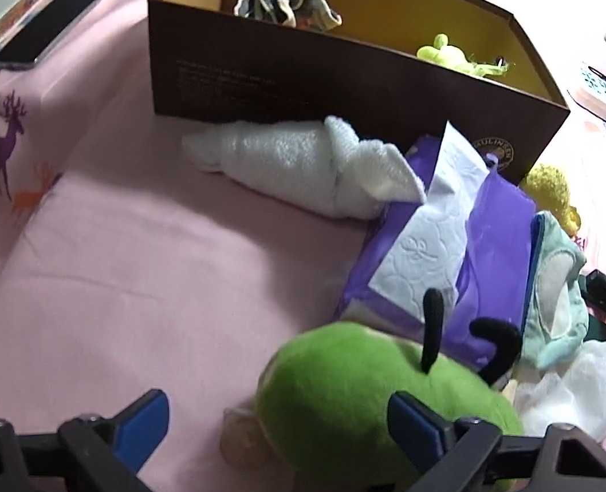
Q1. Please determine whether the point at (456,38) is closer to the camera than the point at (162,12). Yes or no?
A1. No

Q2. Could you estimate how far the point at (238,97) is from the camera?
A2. 306 mm

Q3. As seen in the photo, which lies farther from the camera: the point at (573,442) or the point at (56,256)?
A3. The point at (56,256)

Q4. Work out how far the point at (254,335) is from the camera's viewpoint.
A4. 244 mm

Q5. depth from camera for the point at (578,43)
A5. 620 mm

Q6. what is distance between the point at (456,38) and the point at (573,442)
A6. 463 mm

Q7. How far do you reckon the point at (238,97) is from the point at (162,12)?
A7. 88 mm

